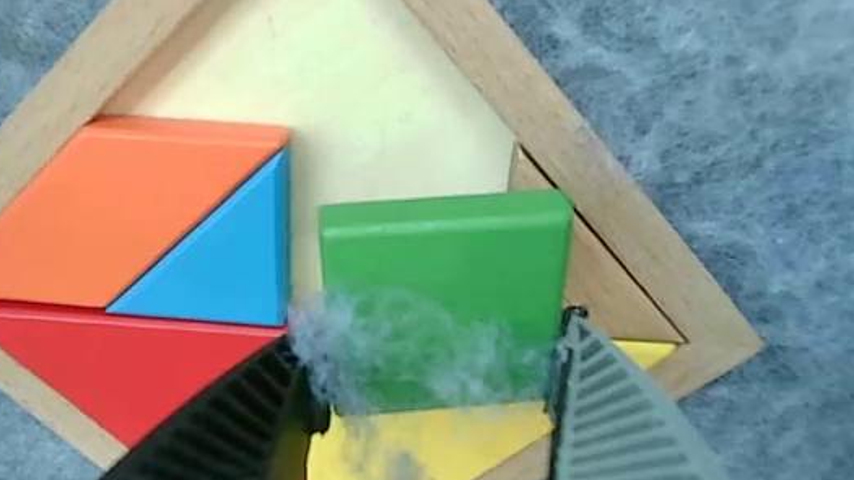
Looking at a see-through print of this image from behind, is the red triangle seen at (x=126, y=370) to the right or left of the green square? right
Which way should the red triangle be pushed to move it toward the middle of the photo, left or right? right
